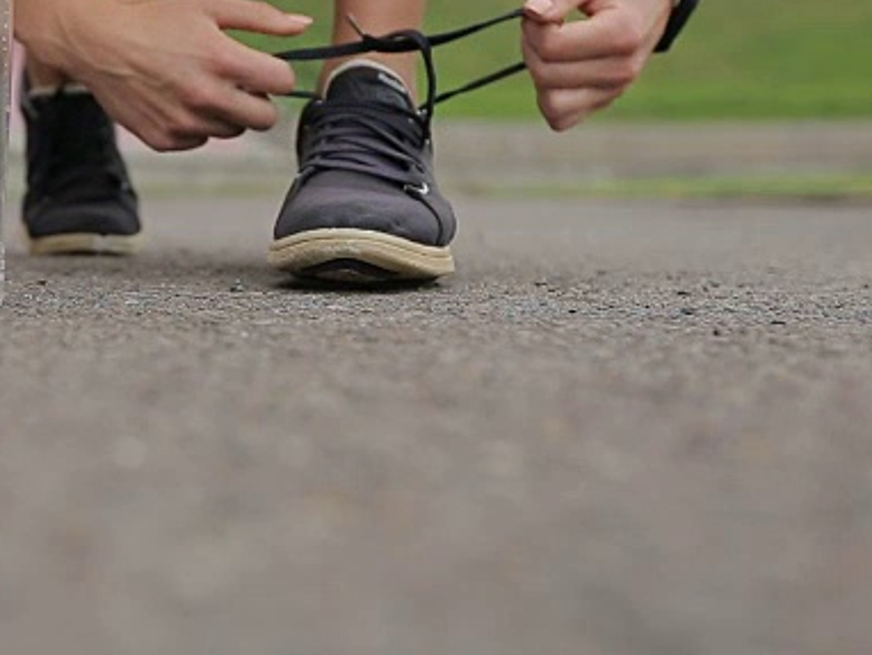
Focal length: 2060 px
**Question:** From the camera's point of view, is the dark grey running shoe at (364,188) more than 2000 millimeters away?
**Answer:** No.

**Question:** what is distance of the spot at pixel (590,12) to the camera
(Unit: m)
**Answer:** Around 1.08 meters.

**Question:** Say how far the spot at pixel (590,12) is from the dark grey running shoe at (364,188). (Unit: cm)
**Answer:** Around 15 centimeters.

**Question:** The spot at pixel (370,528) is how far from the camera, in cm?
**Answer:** Around 65 centimeters.

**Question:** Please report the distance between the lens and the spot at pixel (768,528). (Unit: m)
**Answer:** Around 0.65 meters.

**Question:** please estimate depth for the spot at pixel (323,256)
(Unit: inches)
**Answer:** Around 41 inches.

